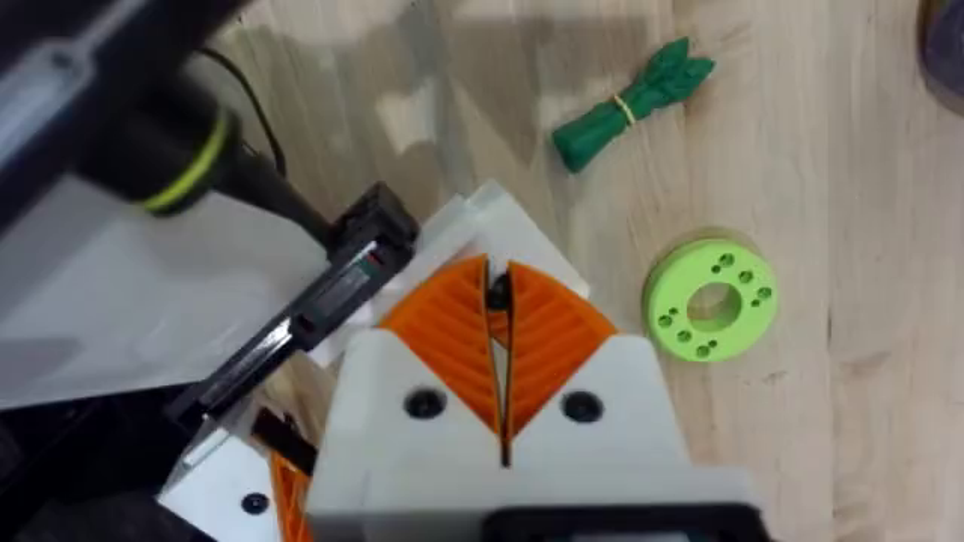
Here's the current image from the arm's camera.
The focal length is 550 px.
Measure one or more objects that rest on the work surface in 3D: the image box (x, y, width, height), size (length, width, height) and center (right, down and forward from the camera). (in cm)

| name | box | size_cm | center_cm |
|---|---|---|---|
| green asparagus bundle | [553, 38, 162, 135] | [9.9, 2.8, 2.7] | [8.8, -10.2, 33.3] |
| lime green round disc | [643, 239, 134, 124] | [9.0, 8.6, 2.1] | [15.6, 1.9, 38.6] |

